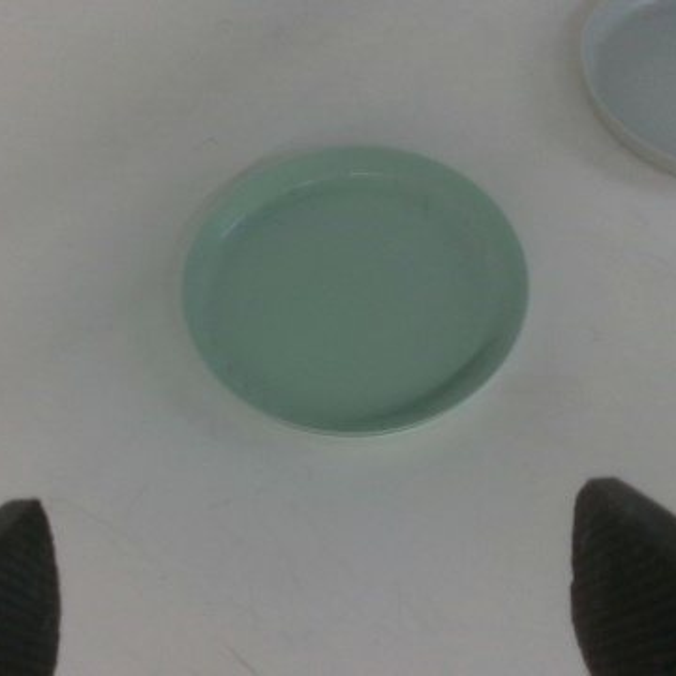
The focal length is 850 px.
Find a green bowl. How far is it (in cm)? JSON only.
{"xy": [353, 288], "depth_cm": 48.3}
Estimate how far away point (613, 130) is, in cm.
52.9
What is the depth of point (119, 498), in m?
0.43
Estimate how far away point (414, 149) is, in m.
0.54
